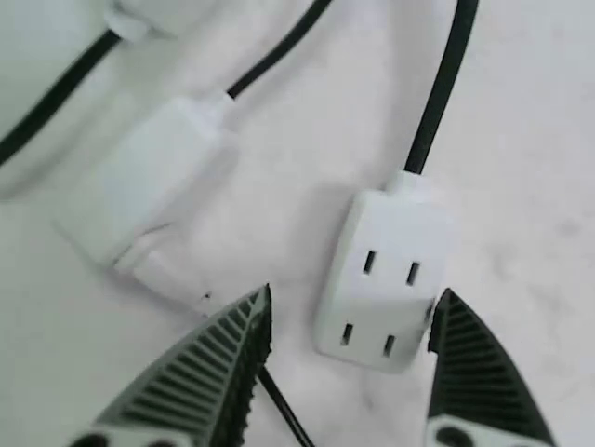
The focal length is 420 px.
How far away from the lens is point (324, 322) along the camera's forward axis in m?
0.124

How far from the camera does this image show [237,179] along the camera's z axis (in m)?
0.136

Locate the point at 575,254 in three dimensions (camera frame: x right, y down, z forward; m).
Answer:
(0.085, 0.009, 0.129)

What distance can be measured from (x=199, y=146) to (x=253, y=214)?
0.034 m

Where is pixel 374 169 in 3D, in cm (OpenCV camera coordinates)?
(2.4, -1.7, 13.1)

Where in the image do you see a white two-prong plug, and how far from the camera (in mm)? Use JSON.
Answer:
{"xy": [171, 271], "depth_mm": 118}

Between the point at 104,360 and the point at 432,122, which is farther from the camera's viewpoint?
the point at 104,360

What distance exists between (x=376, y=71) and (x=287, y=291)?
0.075 m

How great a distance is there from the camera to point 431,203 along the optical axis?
0.131 m

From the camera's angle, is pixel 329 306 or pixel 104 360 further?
pixel 104 360

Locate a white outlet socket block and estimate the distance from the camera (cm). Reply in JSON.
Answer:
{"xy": [381, 279], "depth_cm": 12.0}

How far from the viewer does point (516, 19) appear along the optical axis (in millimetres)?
121

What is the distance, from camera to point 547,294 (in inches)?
5.19

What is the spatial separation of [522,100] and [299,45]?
0.068 metres

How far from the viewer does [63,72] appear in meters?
0.139

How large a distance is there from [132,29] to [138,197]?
0.048m

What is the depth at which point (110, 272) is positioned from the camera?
0.147 meters

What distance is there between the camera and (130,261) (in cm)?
11.5
